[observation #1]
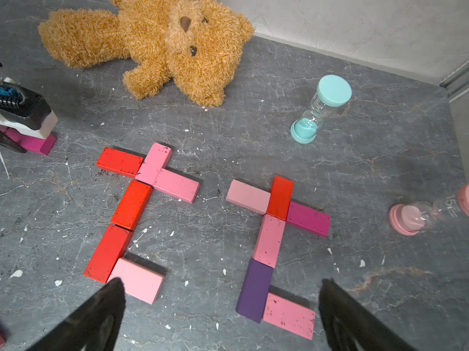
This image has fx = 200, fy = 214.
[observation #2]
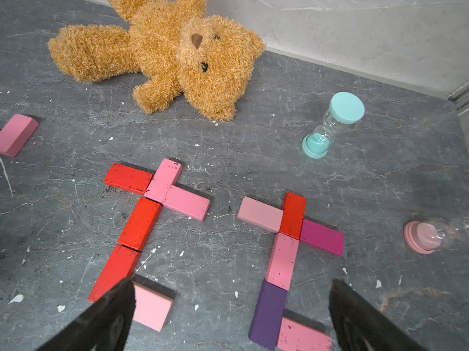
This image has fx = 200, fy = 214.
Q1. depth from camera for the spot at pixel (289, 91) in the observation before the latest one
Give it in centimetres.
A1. Depth: 38.5 cm.

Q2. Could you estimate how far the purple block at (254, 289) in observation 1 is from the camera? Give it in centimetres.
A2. Its depth is about 24.4 cm.

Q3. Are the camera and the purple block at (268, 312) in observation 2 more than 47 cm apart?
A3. no

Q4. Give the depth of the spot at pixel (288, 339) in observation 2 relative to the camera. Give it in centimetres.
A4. I'd say 22.4 cm.

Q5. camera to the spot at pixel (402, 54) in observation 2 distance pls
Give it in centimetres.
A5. Maybe 40.4 cm.

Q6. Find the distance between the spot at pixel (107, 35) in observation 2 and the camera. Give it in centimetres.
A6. About 30.6 cm.

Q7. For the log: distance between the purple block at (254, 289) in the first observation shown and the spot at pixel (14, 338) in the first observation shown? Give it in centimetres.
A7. Just about 27.7 cm.

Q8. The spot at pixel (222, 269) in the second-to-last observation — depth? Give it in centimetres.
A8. I'd say 26.1 cm.

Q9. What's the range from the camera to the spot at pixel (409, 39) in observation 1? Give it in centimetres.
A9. Close to 41.4 cm.

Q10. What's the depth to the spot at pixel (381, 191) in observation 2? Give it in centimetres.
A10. Approximately 32.1 cm.

